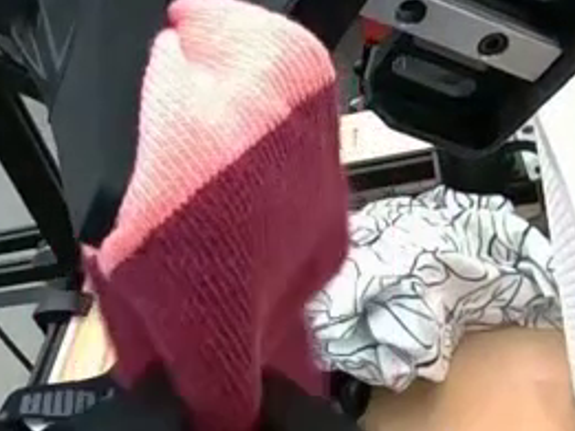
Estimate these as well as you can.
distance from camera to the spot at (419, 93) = 18.1 centimetres.
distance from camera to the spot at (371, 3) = 16.3 centimetres.
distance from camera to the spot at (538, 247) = 51.4 centimetres.
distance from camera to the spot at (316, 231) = 9.6 centimetres.
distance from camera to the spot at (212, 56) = 8.7 centimetres.
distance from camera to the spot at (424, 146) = 68.3 centimetres.
